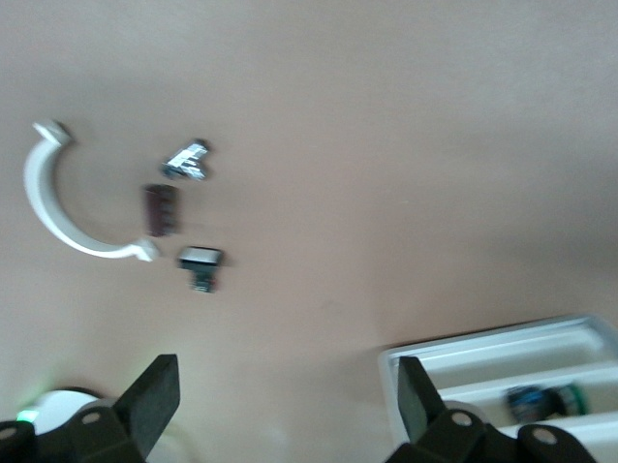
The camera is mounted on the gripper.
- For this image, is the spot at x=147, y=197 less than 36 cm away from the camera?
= No.
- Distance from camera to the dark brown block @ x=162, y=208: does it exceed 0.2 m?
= Yes.
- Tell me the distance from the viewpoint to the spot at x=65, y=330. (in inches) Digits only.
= 23
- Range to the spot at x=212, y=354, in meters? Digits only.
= 0.57
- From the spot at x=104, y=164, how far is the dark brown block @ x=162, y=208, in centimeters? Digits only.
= 9
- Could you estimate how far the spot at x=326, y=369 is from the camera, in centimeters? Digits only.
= 57
